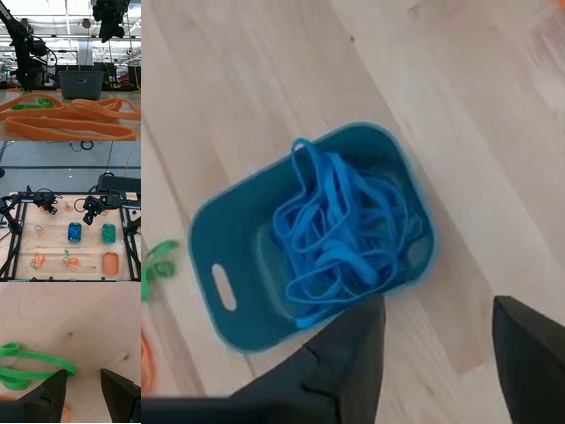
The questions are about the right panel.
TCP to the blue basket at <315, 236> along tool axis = 178 mm.
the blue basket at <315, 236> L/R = Left.
